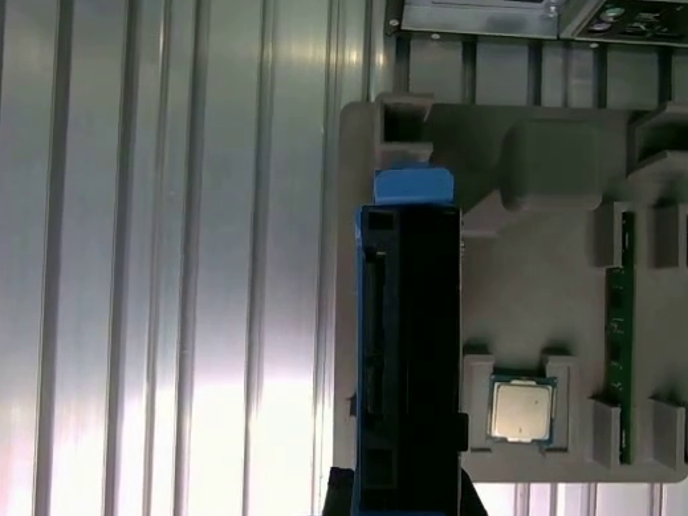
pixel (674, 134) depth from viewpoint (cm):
28.4
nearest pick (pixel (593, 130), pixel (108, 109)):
pixel (593, 130)
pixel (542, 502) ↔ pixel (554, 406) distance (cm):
6.4
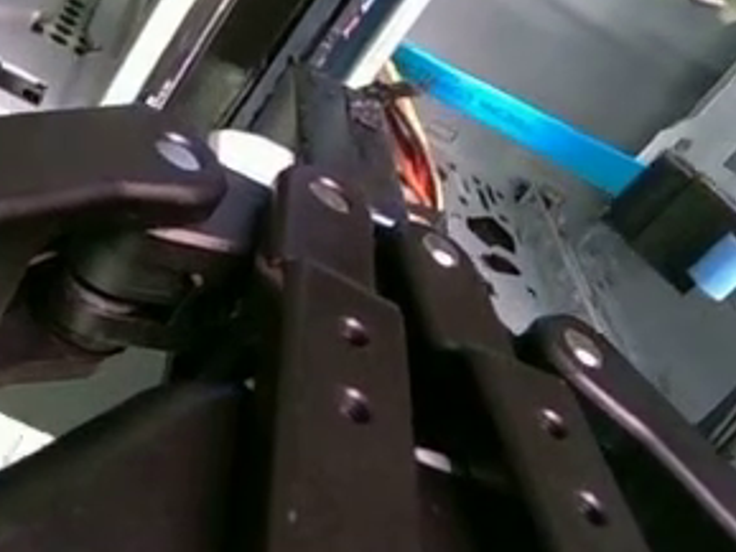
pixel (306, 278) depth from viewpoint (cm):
9.7
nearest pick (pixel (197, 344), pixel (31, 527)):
pixel (31, 527)
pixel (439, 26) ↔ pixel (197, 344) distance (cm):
25.2
